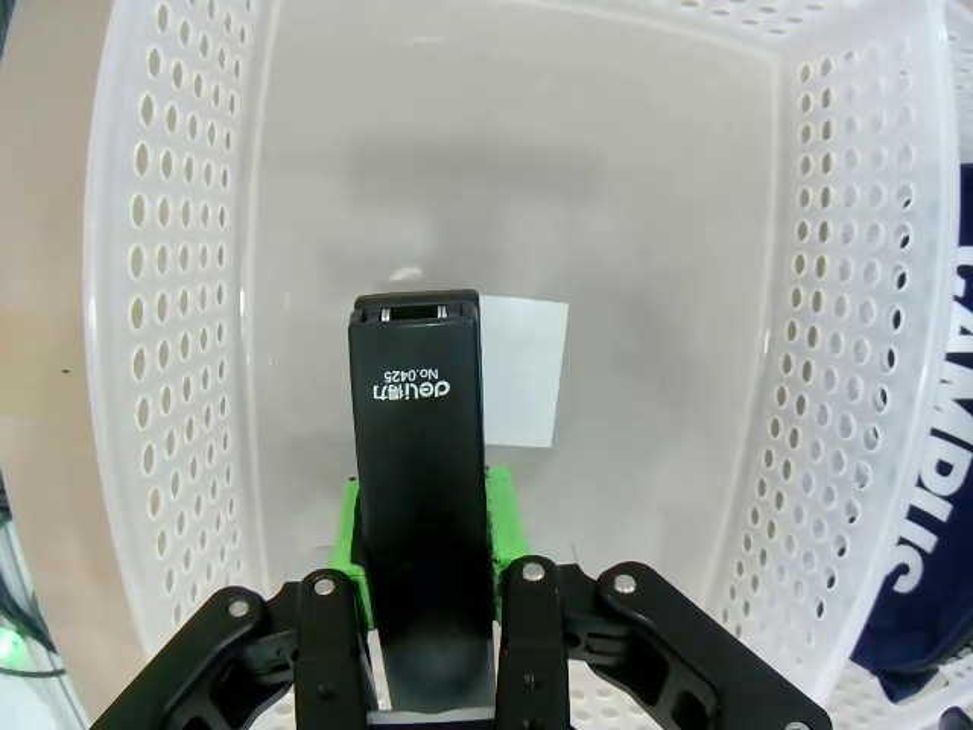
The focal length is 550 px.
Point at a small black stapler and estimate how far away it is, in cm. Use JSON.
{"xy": [418, 457], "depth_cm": 11.3}
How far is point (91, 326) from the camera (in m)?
0.09
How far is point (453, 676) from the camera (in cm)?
12.0
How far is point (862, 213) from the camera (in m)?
0.14
